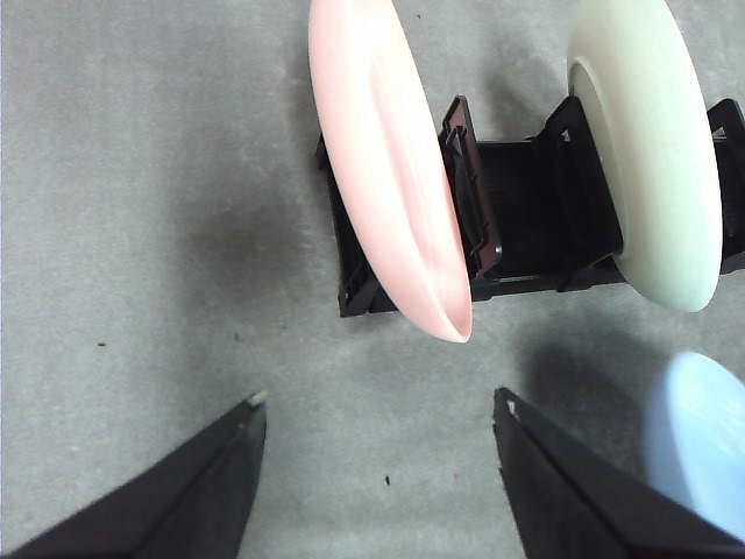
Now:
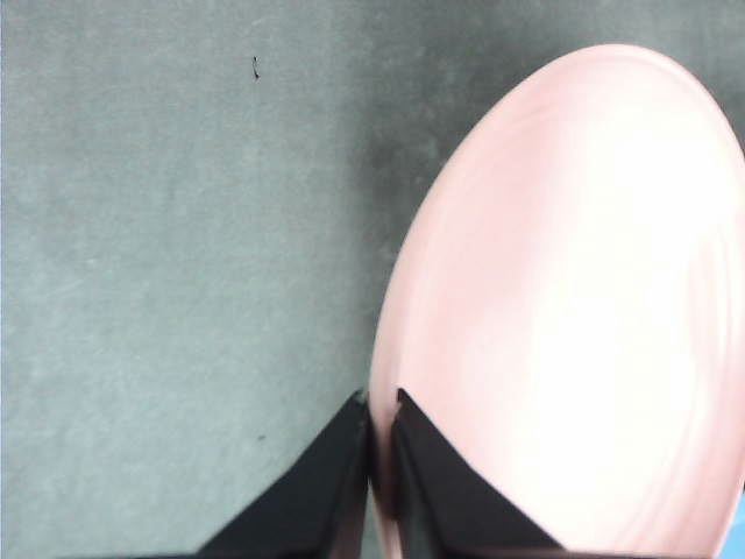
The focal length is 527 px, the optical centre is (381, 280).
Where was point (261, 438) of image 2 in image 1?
[103, 344]
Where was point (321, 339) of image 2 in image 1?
[176, 236]
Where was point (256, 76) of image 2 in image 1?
out of view
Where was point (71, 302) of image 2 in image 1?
out of view
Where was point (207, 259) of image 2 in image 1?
[38, 157]
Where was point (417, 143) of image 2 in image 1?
[267, 64]
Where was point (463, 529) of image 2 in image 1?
on the gripper
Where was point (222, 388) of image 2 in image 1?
[53, 292]
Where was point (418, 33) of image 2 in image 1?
out of view
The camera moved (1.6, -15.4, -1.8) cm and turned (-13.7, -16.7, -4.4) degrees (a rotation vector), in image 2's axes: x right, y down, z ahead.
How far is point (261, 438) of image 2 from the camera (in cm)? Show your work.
In image 1: (103, 344)
Lens distortion: small
Corrected for the turn = (103, 344) rotated by (13.7, 16.7, 4.4) degrees = (278, 203)
Disparity in y = 203 − 438 = -235 px
Pixels from centre = 203 − 280 = -77 px
Depth = (focal length × move down − pixels from centre × move ahead) / disparity = (527 × (-15.4) − (-77) × (-1.8)) / (-235) = (-8115.8 − 138.6) / (-235) = -8254.4 / (-235) = 35.1 cm
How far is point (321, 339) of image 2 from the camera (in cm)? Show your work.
In image 1: (176, 236)
Lens distortion: small
Corrected for the turn = (176, 236) rotated by (13.7, 16.7, 4.4) degrees = (342, 101)
Disparity in y = 101 − 339 = -238 px
Pixels from centre = 101 − 280 = -179 px
Depth = (focal length × move down − pixels from centre × move ahead) / disparity = (527 × (-15.4) − (-179) × (-1.8)) / (-238) = (-8115.8 − 322.2) / (-238) = -8438 / (-238) = 35.5 cm
